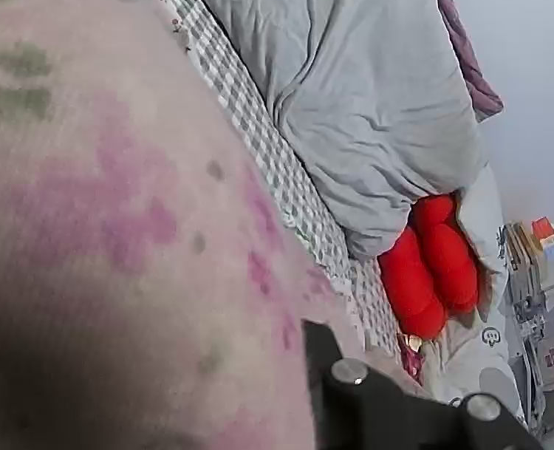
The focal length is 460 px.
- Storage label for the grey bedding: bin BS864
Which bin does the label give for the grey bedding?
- The label gives bin BS864.
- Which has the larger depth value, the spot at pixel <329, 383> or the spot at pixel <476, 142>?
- The spot at pixel <476, 142>.
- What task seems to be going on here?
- It looks like bedding or fabric is being handled or tidied on a bed.
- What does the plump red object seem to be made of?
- It seems to be made of soft, stuffed fabric.
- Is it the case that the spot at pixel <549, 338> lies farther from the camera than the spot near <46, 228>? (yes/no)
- Yes.
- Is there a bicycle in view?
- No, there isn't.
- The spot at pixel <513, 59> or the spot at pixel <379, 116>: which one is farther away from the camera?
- The spot at pixel <513, 59>.
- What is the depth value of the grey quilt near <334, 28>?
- 0.721 m.
